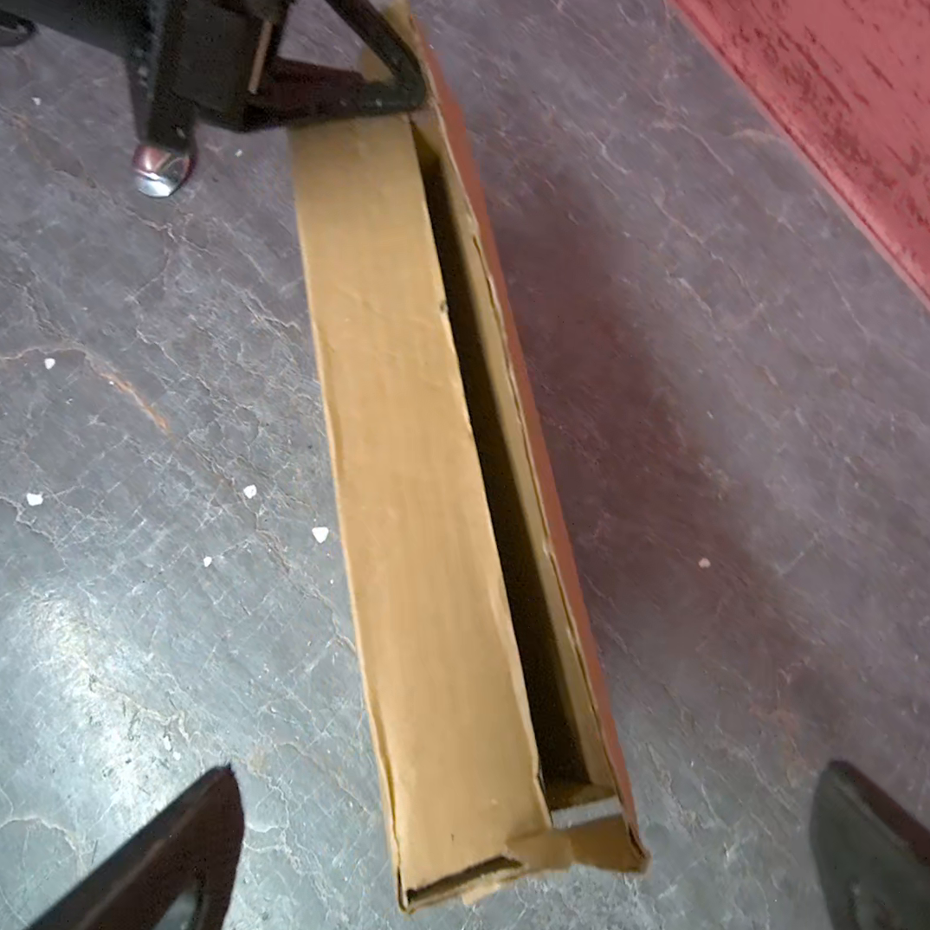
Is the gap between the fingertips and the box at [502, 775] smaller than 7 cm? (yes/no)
no
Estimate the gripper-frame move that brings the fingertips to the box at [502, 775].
left 0.6 cm, down 7.0 cm and forward 6.0 cm
